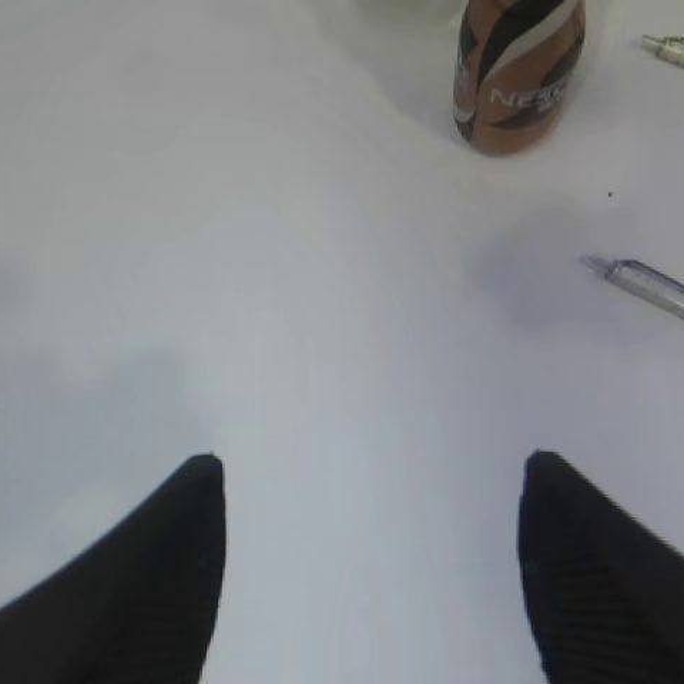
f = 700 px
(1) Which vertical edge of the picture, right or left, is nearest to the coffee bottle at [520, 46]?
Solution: Right
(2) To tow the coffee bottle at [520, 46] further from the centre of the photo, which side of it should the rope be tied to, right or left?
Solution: Right
